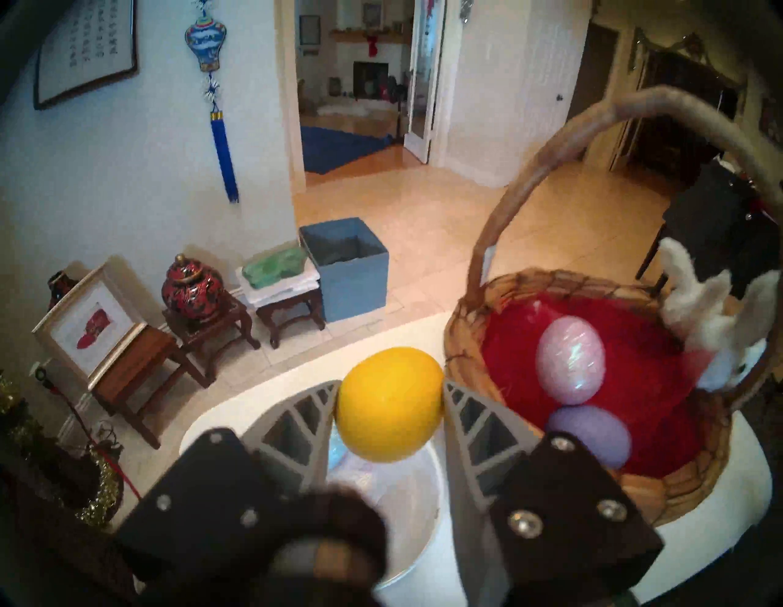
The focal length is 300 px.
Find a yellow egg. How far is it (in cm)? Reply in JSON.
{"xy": [389, 402], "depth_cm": 10.0}
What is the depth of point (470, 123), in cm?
279.0
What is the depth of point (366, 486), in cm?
22.7
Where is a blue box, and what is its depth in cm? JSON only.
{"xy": [351, 272], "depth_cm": 127.9}
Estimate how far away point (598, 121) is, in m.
0.121
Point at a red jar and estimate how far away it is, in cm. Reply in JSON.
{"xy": [192, 288], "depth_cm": 93.7}
